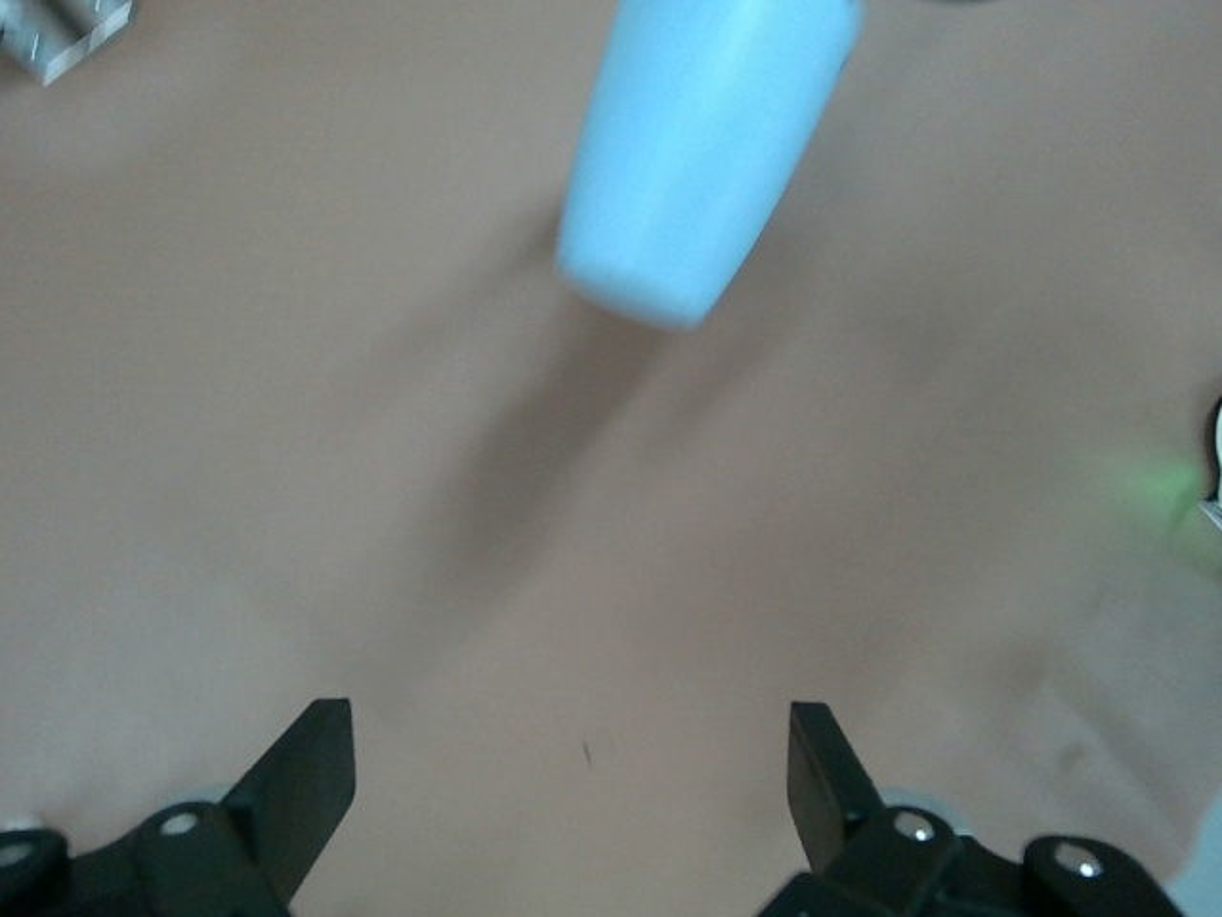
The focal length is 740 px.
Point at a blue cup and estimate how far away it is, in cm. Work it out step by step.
Location: (711, 86)
Endpoints: (588, 111), (791, 174)
Size in pixels = sqrt((791 - 588)^2 + (174 - 111)^2) = 213 px
Actual size: about 8.5 cm
Depth = focal length * actual size / size in pixels = 740 * 8.5 / 213 = 29.5 cm
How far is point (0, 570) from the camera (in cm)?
52.2
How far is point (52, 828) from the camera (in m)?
0.521
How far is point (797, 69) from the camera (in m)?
0.278
